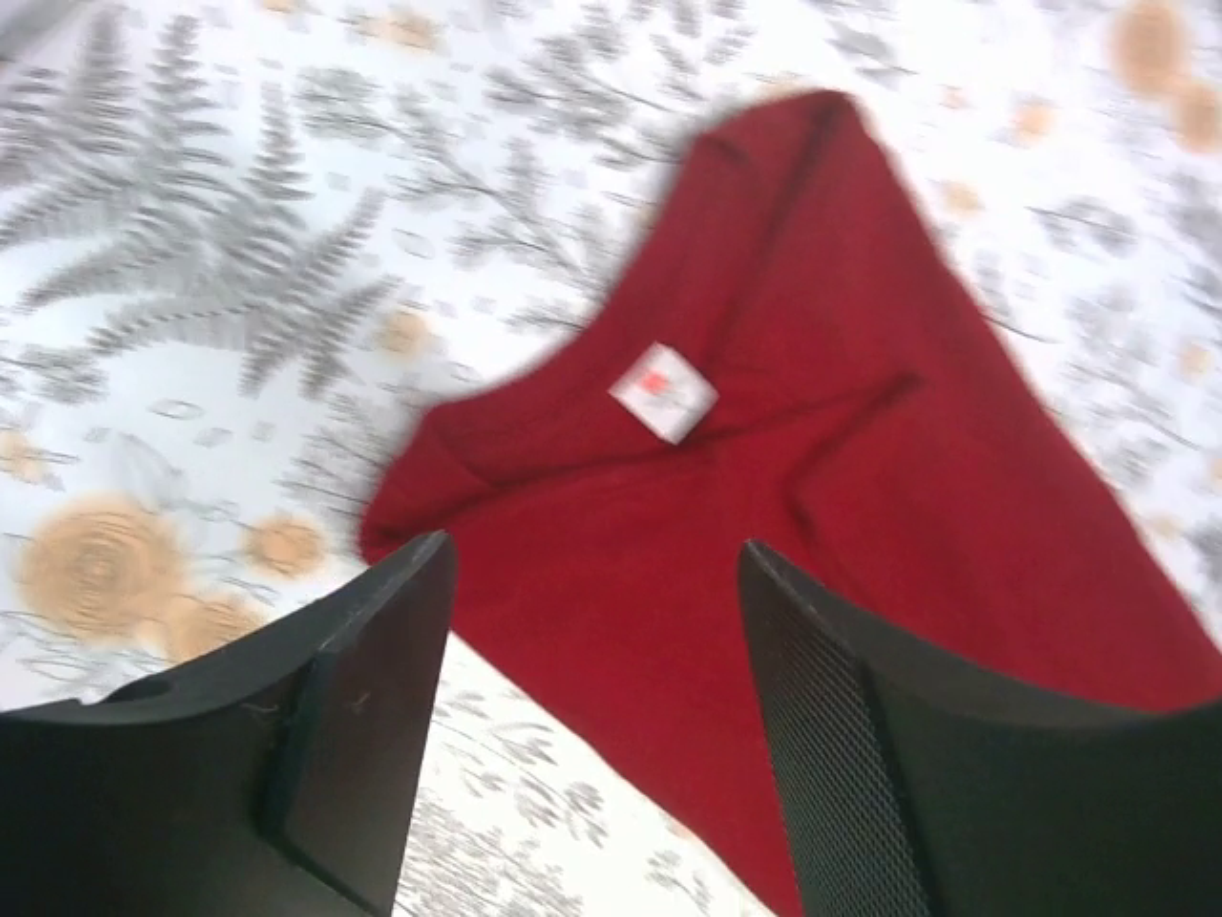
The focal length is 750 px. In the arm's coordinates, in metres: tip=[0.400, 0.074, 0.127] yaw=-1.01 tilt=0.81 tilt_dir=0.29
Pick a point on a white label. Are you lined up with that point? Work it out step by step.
White label: pixel (669, 396)
Going straight down, the gripper lands at: (502, 482)
Offset right in the picture ≈ 0.061 m
Offset up in the picture ≈ 0.030 m
Picture right, in the arm's axes = (cos(yaw), sin(yaw)) = (cos(-1.01), sin(-1.01)) = (0.532, -0.847)
Picture up, in the arm's axes = (-sin(yaw), cos(yaw)) = (0.847, 0.532)
Move = offset right × picture right + offset up × picture up = 0.061 × (0.532, -0.847) + 0.030 × (0.847, 0.532) = (0.058, -0.036) m
Target = tip + move = (0.400, 0.074) + (0.058, -0.036) = (0.458, 0.038) m
Length of the move = √(0.058² + (-0.036)²) = 0.068 m
Lined up (within 0.02 m)? 0.068 ≥ 0.02, so no
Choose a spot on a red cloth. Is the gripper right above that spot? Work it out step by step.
Red cloth: pixel (875, 440)
Going straight down, the gripper lands at: (502, 482)
Offset right in the picture ≈ 0.147 m
Offset up in the picture ≈ 0.013 m
Picture right, in the arm's axes = (cos(yaw), sin(yaw)) = (cos(-1.01), sin(-1.01)) = (0.532, -0.847)
Picture up, in the arm's axes = (-sin(yaw), cos(yaw)) = (0.847, 0.532)
Move = offset right × picture right + offset up × picture up = 0.147 × (0.532, -0.847) + 0.013 × (0.847, 0.532) = (0.089, -0.118) m
Target = tip + move = (0.400, 0.074) + (0.089, -0.118) = (0.489, -0.044) m
Length of the move = √(0.089² + (-0.118)²) = 0.148 m
Lined up (within 0.02 m)? 0.148 ≥ 0.02, so no
